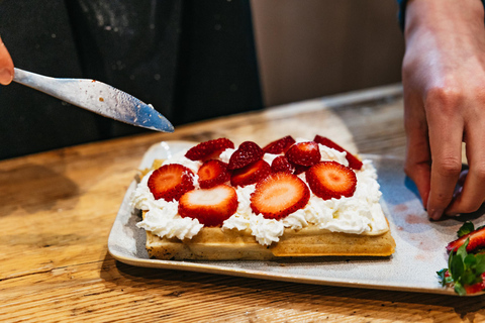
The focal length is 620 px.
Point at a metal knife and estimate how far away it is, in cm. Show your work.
Location: (98, 99)
Opposite edges: (15, 73), (173, 127)
Apparent size = √((173 - 15)² + (127 - 73)²) = 167 px
True size ≈ 10.6 cm
Distance from the camera = focal length × true size / apparent size = 620 × 10.6 / 167 = 39.4 cm
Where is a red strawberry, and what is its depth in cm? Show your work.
Location: (209, 204)
Opposite edges: (179, 208), (236, 201)
Apparent size = √((236 - 179)² + (208 - 201)²) = 57 px
True size ≈ 3.7 cm
Distance from the camera = focal length × true size / apparent size = 620 × 3.7 / 57 = 40.2 cm
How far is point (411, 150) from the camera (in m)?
0.45
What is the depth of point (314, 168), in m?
0.41
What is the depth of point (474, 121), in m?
0.39
